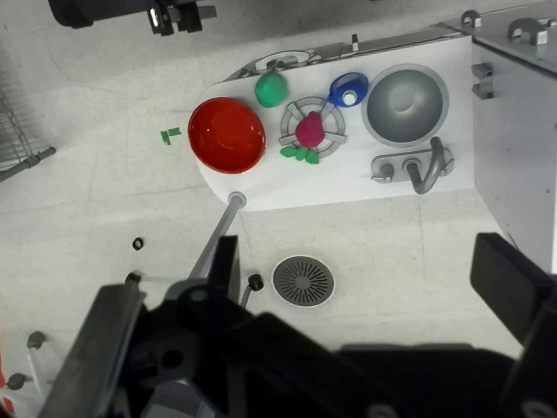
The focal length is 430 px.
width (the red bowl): 0.157 m
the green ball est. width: 0.062 m
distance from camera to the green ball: 0.817 m
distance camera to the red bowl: 0.907 m
